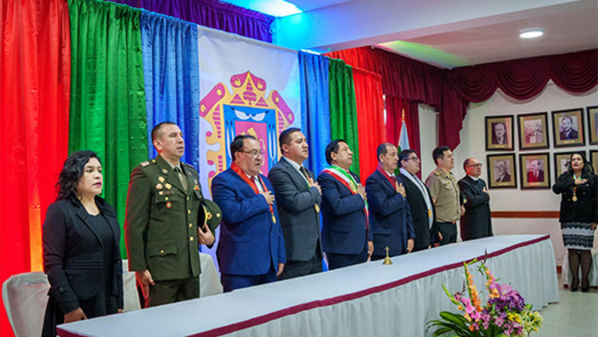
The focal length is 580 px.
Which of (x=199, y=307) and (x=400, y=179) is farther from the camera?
(x=400, y=179)

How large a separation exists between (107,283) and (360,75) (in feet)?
14.8

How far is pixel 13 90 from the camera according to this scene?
10.9ft

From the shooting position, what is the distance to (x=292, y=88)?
5.46 m

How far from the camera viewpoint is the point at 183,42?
14.4 ft

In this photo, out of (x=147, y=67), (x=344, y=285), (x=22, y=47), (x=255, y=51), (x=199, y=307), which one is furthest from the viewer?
(x=255, y=51)

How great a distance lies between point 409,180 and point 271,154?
1232mm

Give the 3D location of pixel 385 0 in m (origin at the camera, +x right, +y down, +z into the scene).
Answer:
(0.80, -1.56, 5.34)

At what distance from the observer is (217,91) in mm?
4668

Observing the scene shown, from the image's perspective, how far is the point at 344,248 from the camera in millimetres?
3959

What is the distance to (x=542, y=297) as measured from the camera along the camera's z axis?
15.7ft

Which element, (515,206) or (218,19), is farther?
(515,206)

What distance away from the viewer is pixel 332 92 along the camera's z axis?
6012mm

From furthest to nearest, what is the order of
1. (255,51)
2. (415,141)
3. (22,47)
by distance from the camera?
(415,141), (255,51), (22,47)

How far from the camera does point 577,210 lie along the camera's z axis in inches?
233

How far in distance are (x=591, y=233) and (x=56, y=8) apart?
17.3ft

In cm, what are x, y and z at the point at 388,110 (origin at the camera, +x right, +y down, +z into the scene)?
(116, -74, 743)

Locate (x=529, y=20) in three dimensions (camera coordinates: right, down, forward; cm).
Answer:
(245, -156, 610)

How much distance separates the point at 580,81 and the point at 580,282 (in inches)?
113

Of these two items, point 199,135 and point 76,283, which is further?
point 199,135

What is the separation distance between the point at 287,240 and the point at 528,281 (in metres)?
2.06

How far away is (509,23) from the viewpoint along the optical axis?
20.2 feet

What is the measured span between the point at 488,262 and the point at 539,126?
496cm
